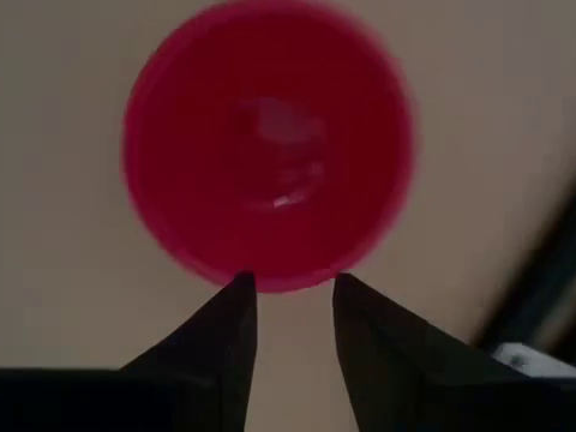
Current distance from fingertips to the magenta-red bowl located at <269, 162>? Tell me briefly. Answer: Measured from the fingertips, the magenta-red bowl located at <269, 162> is 0.089 metres away.
